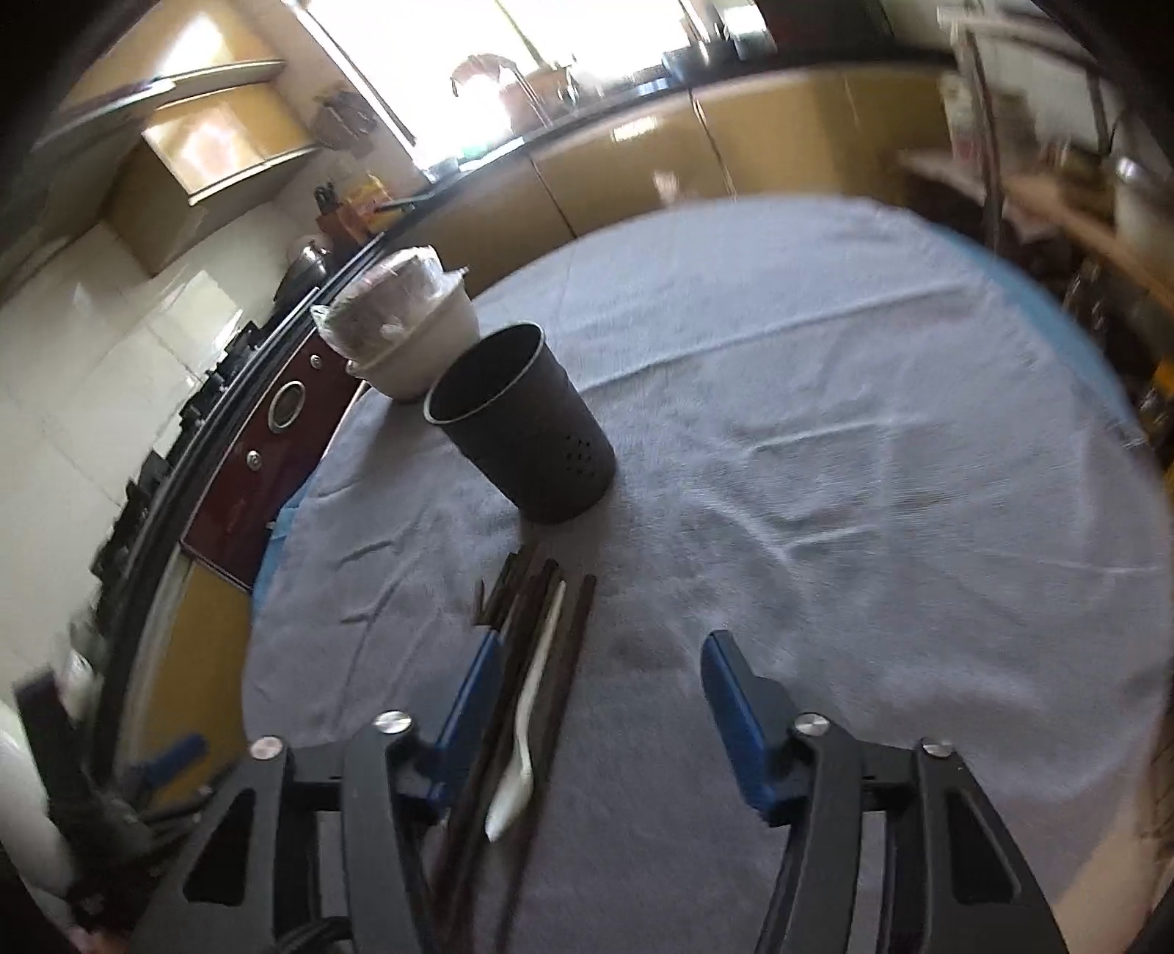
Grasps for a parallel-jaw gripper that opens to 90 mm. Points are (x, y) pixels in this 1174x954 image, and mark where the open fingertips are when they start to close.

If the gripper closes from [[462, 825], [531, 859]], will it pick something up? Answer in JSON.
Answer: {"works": false, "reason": "off_balance"}

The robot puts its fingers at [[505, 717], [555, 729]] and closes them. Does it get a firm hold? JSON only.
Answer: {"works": true}

